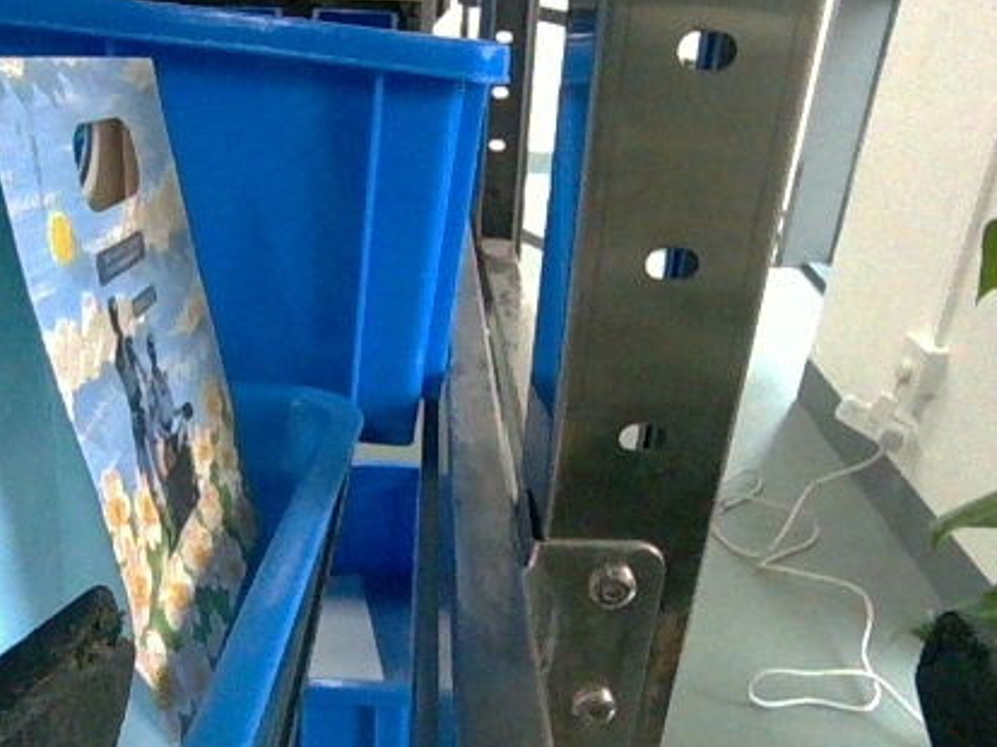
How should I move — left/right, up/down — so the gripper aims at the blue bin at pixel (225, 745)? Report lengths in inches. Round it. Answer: Left 2 inches / down 3 inches
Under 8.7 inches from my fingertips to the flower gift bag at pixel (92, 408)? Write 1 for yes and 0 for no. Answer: 1
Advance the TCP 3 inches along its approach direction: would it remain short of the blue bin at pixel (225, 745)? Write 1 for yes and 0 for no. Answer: 0
